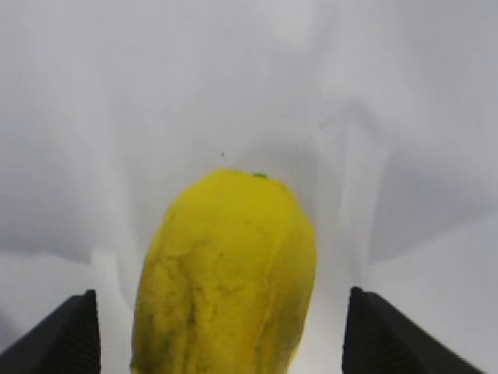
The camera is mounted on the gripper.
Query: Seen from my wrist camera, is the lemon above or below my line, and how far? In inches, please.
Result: In the wrist view, the vertical jog that puts the tool tip in line with the lemon is 0.5 in up.
